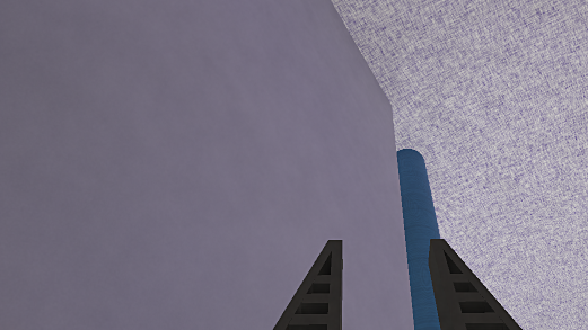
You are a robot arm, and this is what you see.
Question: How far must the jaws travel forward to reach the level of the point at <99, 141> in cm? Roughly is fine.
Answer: 8cm

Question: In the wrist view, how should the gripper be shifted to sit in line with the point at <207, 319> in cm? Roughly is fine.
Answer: 8cm to the left; 9cm down

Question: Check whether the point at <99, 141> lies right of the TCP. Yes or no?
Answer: no

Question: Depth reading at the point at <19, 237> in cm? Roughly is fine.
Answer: 16cm

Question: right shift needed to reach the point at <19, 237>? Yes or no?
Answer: no

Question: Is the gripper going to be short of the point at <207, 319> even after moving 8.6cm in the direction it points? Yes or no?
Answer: no

